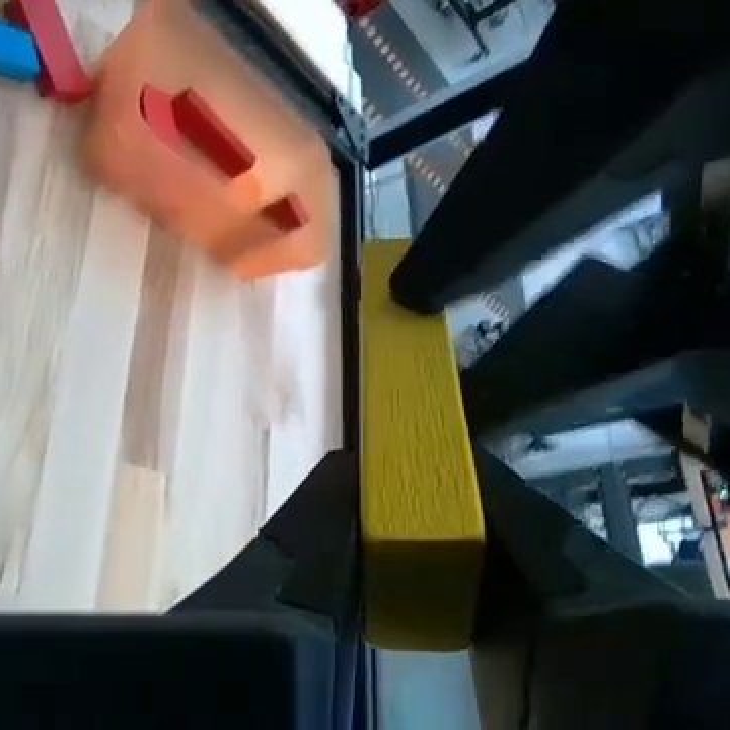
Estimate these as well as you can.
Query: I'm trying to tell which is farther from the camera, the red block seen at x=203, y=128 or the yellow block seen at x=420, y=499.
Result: the red block
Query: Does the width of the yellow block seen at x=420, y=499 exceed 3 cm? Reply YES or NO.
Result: NO
